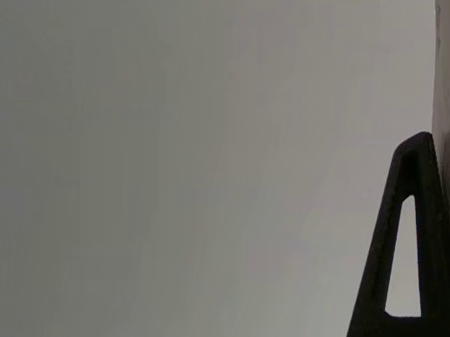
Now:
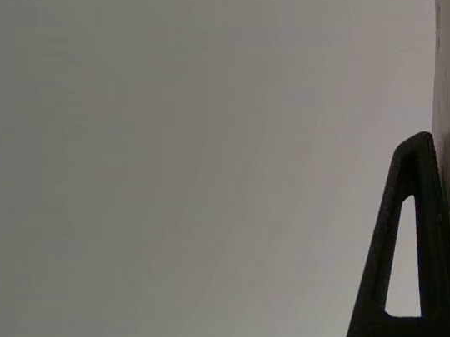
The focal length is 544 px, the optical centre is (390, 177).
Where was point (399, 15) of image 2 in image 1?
[271, 50]
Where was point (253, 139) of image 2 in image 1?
[146, 163]
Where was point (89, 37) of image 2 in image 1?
out of view
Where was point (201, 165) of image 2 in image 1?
[97, 188]
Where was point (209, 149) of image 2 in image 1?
[104, 174]
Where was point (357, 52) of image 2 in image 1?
[236, 83]
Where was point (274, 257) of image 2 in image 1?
[174, 271]
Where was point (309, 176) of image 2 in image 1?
[201, 194]
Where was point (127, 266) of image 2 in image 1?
[29, 288]
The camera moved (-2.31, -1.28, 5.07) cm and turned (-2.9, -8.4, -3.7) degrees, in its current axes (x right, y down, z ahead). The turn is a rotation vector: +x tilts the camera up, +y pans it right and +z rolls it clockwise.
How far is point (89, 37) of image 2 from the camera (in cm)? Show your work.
Same point in image 1: out of view, so can't triangulate
Depth ≈ 22.3 cm
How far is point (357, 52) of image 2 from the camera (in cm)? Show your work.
Same point in image 1: (236, 83)
Lens distortion: small
Corrected for the turn = (236, 83) rotated by (2.9, 8.4, 3.7) degrees = (325, 50)
Parallax in x = 325 − 357 = -32 px
Pixels from centre = 325 − 390 = -65 px
Depth = (focal length × move right − pixels from centre × move ahead) ÷ parallax = (544 × (-2.31) − (-65) × 5.07) ÷ (-32) = (-1256.64 − (-329.55)) ÷ (-32) = -927.09 ÷ (-32) = 29.0 cm
